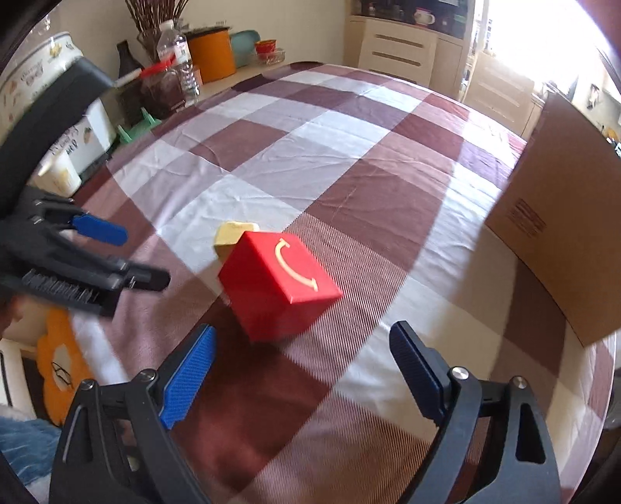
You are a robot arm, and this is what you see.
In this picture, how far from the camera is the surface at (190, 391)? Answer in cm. The depth is 7.7 centimeters.
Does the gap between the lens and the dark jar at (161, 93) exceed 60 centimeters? Nope
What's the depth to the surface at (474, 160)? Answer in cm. Depth: 25.8 centimeters.
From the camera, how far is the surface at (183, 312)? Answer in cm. Roughly 16.0 centimeters.
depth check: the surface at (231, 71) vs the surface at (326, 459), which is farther The surface at (231, 71), I'd say.
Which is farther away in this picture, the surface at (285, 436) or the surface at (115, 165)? I think the surface at (115, 165).
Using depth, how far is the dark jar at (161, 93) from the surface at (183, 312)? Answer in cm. Close to 44.2 centimeters.
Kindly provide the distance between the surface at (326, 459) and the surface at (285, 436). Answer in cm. Looks like 3.0 centimeters.
